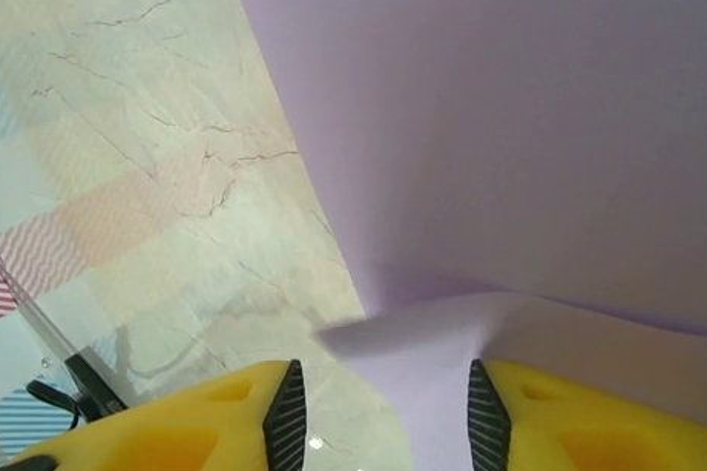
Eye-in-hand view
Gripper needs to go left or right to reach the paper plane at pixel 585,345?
Right
